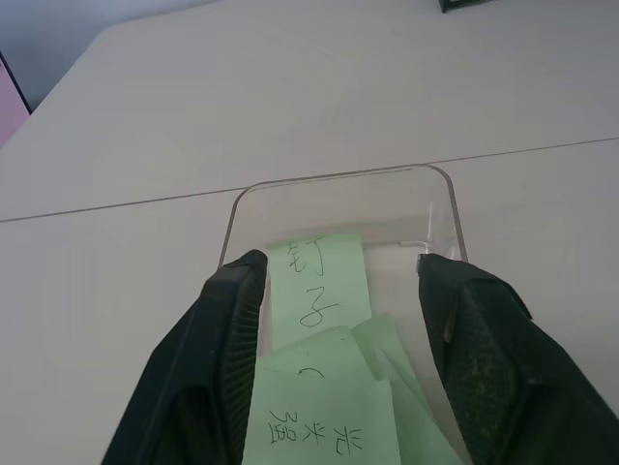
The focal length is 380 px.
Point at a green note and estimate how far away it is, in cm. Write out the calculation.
Position in the image: (319, 281)
Edges: (270, 296), (366, 283)
Apparent size = sqrt((366 - 270)^2 + (296 - 283)^2) = 97 px
Real size: about 5.2 cm
Distance from the camera = focal length * real size / apparent size = 380 * 5.2 / 97 = 20.4 cm
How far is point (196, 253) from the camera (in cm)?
24.4
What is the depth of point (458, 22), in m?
0.37
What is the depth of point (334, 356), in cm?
16.2
